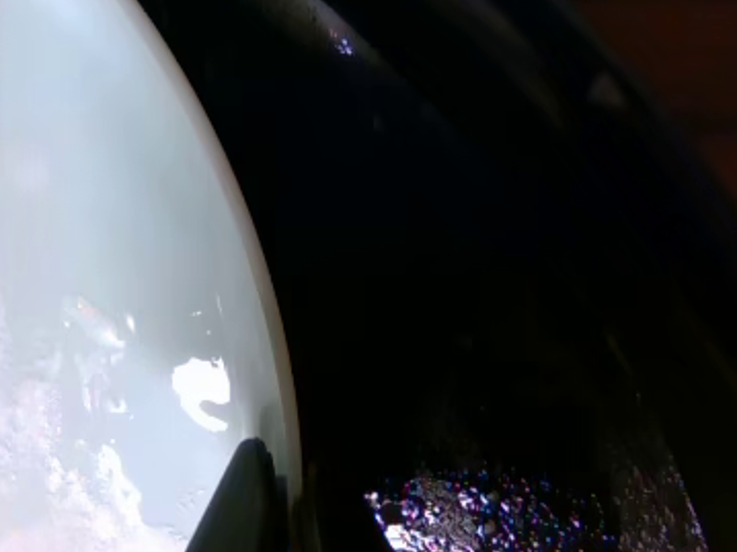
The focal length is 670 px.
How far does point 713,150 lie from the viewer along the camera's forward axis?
0.281 feet

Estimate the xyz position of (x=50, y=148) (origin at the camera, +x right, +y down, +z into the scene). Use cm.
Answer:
(-4.8, -1.9, 9.3)

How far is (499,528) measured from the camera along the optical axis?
0.10 metres

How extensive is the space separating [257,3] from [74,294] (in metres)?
0.05

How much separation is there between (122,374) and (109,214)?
26 mm

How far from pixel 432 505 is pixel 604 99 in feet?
0.20

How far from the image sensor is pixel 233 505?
7.3 cm

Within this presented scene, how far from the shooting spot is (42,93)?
3.59 inches

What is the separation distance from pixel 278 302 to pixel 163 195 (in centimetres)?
2.3

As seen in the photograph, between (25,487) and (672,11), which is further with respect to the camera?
(25,487)

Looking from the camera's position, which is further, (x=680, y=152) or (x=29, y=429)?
(x=29, y=429)

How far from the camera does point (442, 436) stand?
98 millimetres

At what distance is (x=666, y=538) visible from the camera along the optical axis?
97 millimetres

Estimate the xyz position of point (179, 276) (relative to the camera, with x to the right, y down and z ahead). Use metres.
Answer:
(-0.029, 0.000, 0.098)

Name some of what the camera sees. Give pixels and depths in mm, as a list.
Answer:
- black tray (545,353): 94 mm

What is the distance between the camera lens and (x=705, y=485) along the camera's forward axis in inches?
3.71

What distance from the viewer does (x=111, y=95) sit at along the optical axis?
0.298 ft
